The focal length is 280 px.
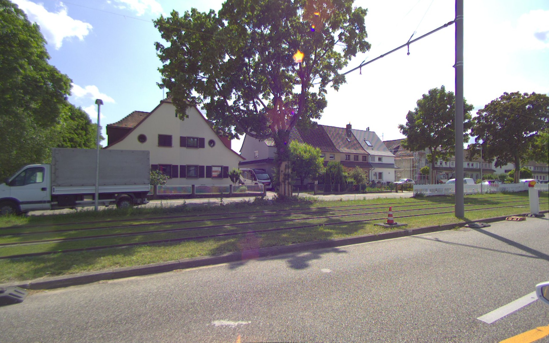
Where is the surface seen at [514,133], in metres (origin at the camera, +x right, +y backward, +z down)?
(30.39, -35.93, -4.98)

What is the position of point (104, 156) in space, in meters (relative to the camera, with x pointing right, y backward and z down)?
(-7.73, -12.66, -0.73)

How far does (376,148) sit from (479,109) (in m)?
16.2

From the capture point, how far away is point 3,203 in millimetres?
10925

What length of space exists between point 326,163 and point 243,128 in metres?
19.8

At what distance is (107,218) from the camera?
33.3 feet

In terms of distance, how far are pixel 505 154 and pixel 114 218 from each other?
41.1 meters

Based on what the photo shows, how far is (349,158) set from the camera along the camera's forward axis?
1786 inches

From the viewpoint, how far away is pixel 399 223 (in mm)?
8599

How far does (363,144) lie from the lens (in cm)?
4917

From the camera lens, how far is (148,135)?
86.4ft

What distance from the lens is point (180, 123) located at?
91.4ft

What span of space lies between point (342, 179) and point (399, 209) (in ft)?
57.1

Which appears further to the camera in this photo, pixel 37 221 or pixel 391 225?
pixel 37 221

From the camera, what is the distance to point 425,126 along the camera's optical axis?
25.3 metres

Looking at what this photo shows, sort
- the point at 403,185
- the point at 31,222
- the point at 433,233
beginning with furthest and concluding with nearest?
the point at 403,185 > the point at 31,222 > the point at 433,233

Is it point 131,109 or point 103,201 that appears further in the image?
point 131,109

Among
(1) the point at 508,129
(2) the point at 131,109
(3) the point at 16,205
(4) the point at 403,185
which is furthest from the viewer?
(4) the point at 403,185

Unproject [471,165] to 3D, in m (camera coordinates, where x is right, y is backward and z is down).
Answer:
(45.19, -65.25, -1.75)

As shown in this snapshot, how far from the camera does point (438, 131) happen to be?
2449cm

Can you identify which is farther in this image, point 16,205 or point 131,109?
point 131,109

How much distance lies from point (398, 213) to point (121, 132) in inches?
994

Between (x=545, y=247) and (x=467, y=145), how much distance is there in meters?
38.3
